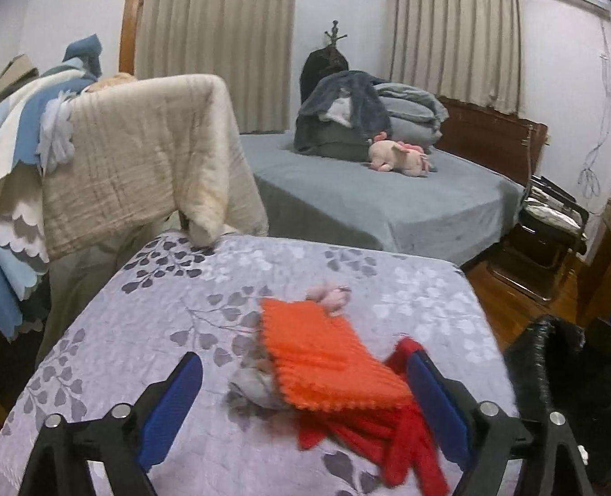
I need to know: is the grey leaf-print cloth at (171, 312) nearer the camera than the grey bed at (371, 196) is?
Yep.
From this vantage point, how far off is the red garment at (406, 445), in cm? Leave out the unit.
17
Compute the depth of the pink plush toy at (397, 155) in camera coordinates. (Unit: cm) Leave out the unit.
117
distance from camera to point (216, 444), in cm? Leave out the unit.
18
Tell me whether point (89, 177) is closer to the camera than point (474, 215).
Yep.
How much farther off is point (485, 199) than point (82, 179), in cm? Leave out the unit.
82
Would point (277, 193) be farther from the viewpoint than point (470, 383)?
Yep.
